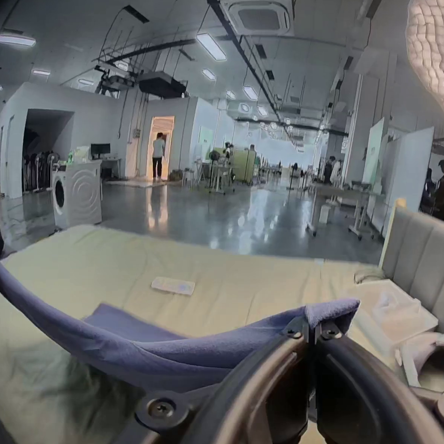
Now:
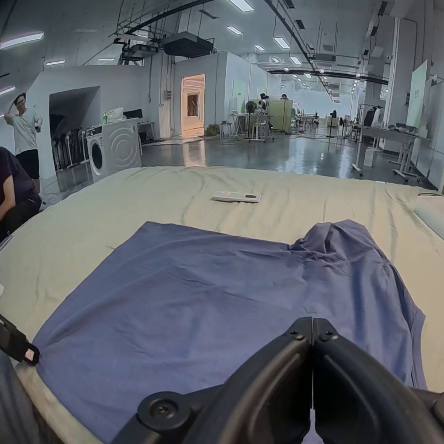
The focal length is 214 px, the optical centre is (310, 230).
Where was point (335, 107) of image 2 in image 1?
[298, 157]
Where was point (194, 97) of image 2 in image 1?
[163, 136]
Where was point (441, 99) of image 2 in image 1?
[395, 156]
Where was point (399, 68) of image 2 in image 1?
[359, 123]
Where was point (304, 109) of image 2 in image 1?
[268, 158]
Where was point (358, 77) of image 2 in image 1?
[321, 129]
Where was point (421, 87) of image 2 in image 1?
[377, 144]
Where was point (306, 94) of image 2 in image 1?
[272, 142]
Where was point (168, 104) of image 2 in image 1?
[136, 142]
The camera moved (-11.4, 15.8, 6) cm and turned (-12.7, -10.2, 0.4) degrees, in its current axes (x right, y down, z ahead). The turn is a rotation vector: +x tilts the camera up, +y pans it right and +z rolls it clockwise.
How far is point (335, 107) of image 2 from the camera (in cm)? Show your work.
Same point in image 1: (298, 157)
Lens distortion: too large to triangulate
Depth by eye ≈ 606.8 cm
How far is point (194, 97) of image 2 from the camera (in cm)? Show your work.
Same point in image 1: (163, 136)
Lens distortion: too large to triangulate
Depth by eye ≈ 574.6 cm
